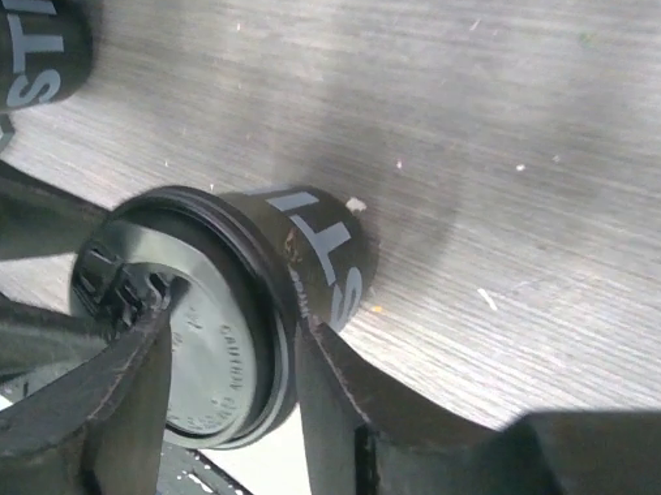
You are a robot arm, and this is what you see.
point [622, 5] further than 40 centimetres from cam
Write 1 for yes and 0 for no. 0
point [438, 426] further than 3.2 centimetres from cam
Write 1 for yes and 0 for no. 1
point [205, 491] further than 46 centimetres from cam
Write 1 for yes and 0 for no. 0
